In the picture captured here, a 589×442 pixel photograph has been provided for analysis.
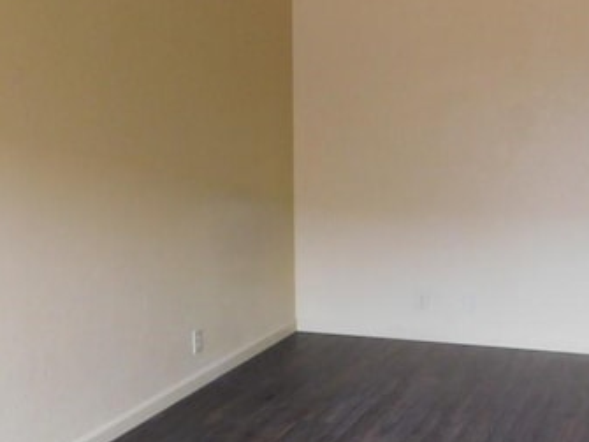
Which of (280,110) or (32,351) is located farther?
(280,110)

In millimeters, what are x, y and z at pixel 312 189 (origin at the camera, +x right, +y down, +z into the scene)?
(119, -205, 5776)

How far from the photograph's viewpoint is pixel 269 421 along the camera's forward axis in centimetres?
418

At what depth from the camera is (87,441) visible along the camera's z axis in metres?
3.80

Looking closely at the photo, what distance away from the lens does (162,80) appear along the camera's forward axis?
14.0 ft

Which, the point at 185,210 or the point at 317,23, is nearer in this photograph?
the point at 185,210

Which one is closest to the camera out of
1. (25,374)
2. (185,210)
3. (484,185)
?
(25,374)

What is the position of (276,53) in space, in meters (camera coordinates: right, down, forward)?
(-0.10, -1.02, 5.48)

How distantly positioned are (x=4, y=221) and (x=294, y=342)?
8.65ft

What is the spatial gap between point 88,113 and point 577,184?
286 centimetres

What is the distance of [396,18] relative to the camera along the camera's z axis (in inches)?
214

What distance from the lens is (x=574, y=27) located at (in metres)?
5.02

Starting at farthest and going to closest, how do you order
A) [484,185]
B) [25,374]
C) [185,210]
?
[484,185]
[185,210]
[25,374]

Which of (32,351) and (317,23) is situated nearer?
(32,351)

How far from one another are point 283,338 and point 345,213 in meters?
0.90

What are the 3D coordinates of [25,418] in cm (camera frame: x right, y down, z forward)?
(-103, 76, 348)

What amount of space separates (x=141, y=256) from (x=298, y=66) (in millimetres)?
2048

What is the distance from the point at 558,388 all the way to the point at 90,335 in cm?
242

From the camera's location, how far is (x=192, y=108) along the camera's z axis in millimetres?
4538

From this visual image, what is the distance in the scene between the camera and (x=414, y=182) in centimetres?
552

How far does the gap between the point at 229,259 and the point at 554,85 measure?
215 cm

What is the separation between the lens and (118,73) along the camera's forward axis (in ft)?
13.0

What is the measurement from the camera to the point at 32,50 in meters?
3.46
